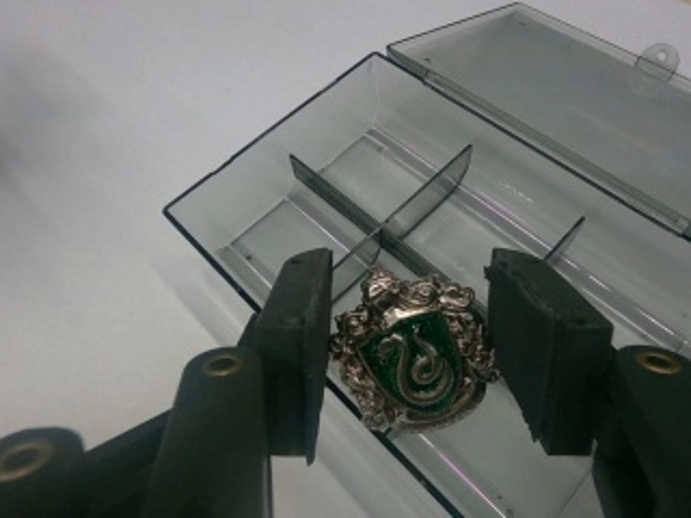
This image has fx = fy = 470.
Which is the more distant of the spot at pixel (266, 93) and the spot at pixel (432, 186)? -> the spot at pixel (266, 93)
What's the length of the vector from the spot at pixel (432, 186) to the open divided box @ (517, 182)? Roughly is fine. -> 49 millimetres
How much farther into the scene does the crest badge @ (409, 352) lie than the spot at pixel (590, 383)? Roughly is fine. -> 24 millimetres
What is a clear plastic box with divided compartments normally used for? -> Storing and sorting small items
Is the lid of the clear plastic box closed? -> No, it's open.
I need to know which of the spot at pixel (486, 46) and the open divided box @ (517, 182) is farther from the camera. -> the spot at pixel (486, 46)
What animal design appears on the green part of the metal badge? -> It has a silvery, coiled snake on it.
